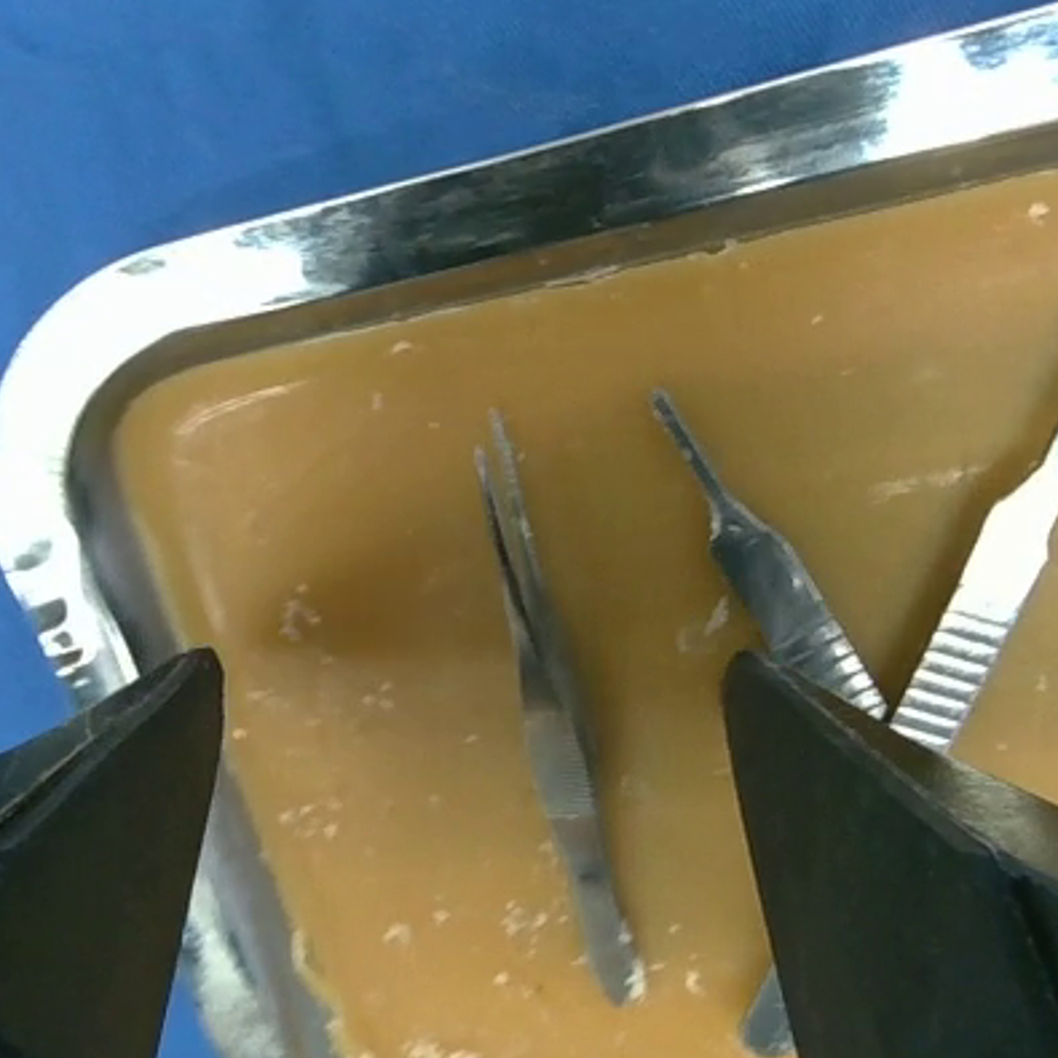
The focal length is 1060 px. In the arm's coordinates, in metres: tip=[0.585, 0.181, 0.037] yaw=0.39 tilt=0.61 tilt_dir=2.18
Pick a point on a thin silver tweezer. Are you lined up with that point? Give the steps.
Thin silver tweezer: at (553, 703)
Spot straight below the gripper: (478, 663)
Gap right in the picture ≈ 0.012 m
Gap up in the picture ≈ -0.006 m
Picture right, in the arm's axes = (cos(yaw), sin(yaw)) = (cos(0.39), sin(0.39)) = (0.925, 0.380)
Picture up, in the arm's axes = (-sin(yaw), cos(yaw)) = (-0.380, 0.925)
Move = gap right × picture right + gap up × picture up = 0.012 × (0.925, 0.380) + (-0.006) × (-0.380, 0.925) = (0.013, -0.001) m
Target = tip + move = (0.585, 0.181) + (0.013, -0.001) = (0.598, 0.180) m
Distance to move = √(0.013² + (-0.001)²) = 0.013 m
Lined up (within 0.02 m)? 0.013 < 0.02, so yes
